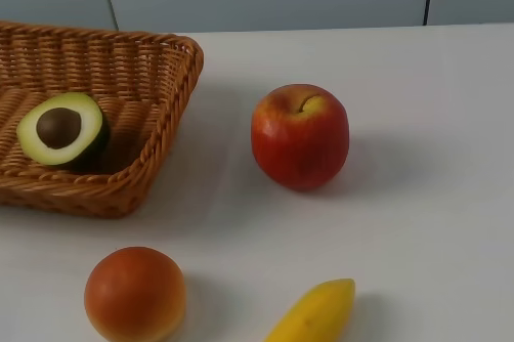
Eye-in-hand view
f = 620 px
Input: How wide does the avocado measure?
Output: 70 mm
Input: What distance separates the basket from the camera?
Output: 580 mm
